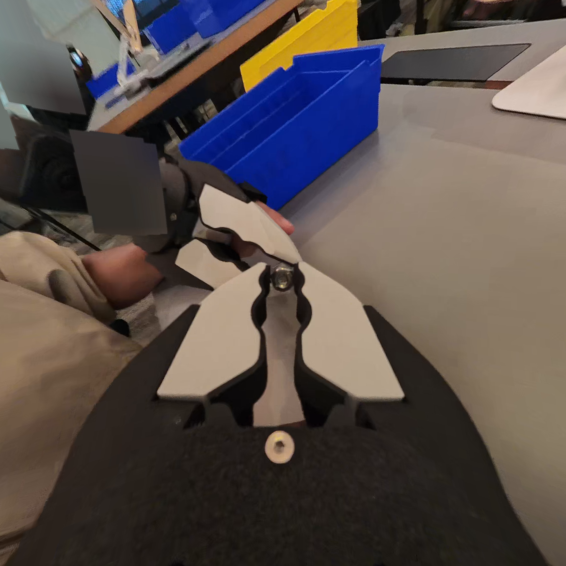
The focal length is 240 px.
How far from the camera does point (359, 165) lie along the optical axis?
0.362 m

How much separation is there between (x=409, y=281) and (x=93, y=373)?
370 millimetres

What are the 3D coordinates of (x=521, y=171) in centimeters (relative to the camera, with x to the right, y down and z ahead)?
(25.3, -11.9, 25.2)

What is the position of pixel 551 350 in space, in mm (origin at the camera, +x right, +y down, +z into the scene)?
(190, 48, 168)

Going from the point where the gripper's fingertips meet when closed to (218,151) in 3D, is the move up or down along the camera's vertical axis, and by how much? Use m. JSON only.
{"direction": "up", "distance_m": 0.246}

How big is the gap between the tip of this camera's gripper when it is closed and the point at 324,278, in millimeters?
39

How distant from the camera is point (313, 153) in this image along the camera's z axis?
1.148 feet

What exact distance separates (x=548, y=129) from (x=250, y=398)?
0.418 meters

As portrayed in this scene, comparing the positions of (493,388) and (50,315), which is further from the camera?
(50,315)

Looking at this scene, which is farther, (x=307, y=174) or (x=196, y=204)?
(x=307, y=174)

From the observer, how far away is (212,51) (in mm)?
589

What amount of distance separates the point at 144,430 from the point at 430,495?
0.060m

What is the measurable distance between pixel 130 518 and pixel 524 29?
700 mm

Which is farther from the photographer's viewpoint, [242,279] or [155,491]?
[242,279]

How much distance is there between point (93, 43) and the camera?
3164 mm

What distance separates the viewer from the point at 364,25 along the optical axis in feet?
3.362

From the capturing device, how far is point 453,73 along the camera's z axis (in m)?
0.393

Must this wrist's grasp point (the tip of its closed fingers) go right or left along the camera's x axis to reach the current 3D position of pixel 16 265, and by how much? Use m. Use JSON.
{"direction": "left", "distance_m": 0.331}

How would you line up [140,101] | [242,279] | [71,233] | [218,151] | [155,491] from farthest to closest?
[71,233] > [140,101] > [218,151] > [242,279] > [155,491]

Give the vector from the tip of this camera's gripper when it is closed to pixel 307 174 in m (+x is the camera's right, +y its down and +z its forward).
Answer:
(0.038, -0.159, 0.225)

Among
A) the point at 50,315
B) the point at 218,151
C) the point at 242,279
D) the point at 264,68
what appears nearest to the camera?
the point at 242,279

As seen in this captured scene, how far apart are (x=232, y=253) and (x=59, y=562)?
0.597 feet

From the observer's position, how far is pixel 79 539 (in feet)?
0.125

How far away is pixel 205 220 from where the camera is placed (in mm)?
175

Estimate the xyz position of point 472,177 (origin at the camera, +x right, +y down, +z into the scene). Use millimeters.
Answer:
(217, -121, 271)

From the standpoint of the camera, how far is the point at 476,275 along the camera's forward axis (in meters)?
0.214

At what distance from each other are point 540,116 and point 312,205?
28.1cm
